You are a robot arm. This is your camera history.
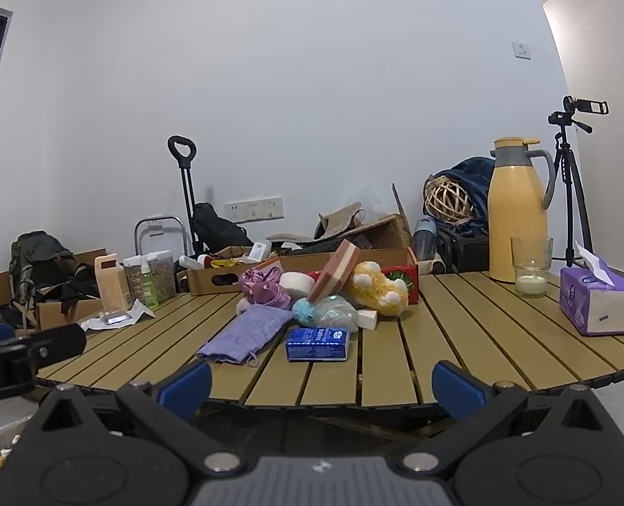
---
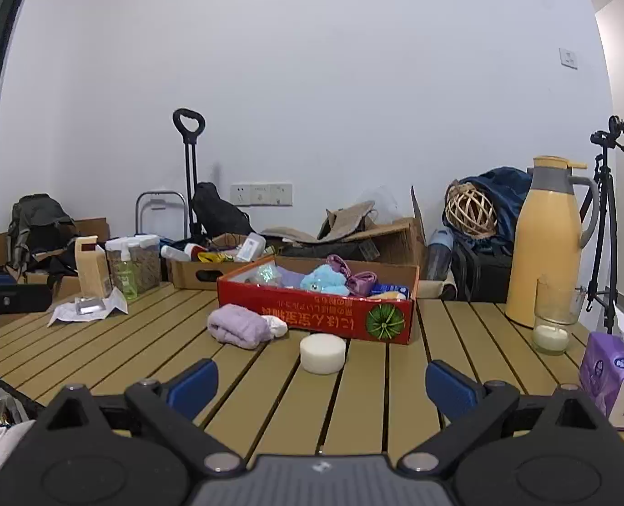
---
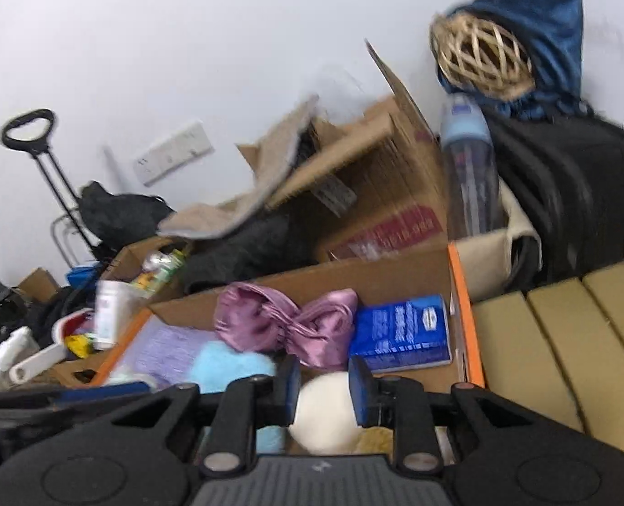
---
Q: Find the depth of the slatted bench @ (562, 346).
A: 0.187 meters.
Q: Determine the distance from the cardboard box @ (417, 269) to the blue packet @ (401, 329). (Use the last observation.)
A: 0.048 meters.
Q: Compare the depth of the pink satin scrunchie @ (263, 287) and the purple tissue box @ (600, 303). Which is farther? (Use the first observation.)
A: The pink satin scrunchie.
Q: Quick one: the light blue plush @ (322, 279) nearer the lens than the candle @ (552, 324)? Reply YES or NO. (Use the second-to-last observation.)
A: NO.
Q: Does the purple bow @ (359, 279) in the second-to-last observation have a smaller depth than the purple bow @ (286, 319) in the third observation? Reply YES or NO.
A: NO.
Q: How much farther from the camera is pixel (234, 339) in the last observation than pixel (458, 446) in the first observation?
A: 0.182 meters.
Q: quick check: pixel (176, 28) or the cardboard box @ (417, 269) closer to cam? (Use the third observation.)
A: The cardboard box @ (417, 269).
